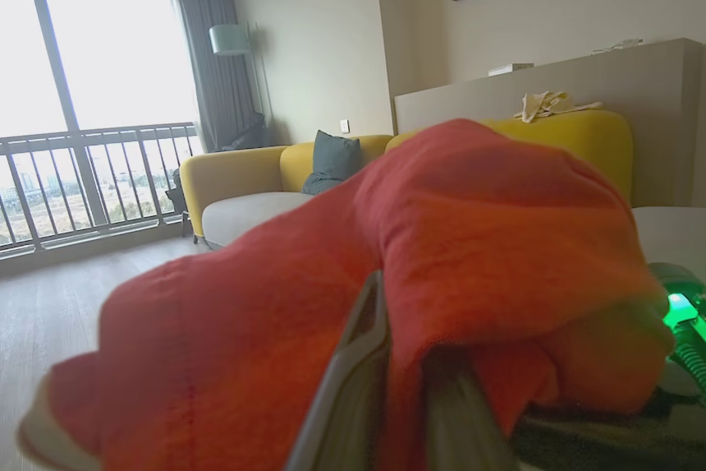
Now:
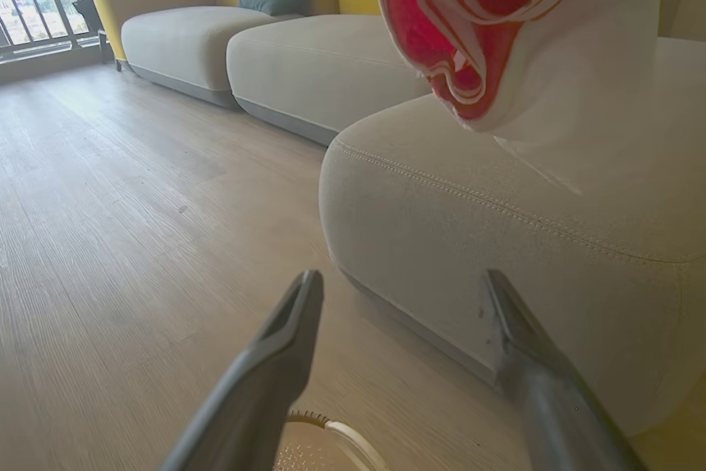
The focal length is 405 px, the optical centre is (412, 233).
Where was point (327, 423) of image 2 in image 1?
out of view
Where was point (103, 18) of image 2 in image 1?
[188, 202]
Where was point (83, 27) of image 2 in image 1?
[170, 208]
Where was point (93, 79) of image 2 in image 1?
[172, 251]
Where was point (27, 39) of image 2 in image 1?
[122, 218]
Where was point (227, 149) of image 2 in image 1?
hidden
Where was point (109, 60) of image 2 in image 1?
[188, 234]
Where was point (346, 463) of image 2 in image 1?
out of view
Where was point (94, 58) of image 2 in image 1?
[176, 233]
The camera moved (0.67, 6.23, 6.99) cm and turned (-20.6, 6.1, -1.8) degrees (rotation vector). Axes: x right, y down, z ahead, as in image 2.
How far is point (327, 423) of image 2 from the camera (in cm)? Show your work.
In image 1: out of view, so can't triangulate
Depth by eye ≈ 43.7 cm
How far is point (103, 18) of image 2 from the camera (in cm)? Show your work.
In image 1: (188, 202)
Lens distortion: too large to triangulate
Depth by eye ≈ 227.3 cm
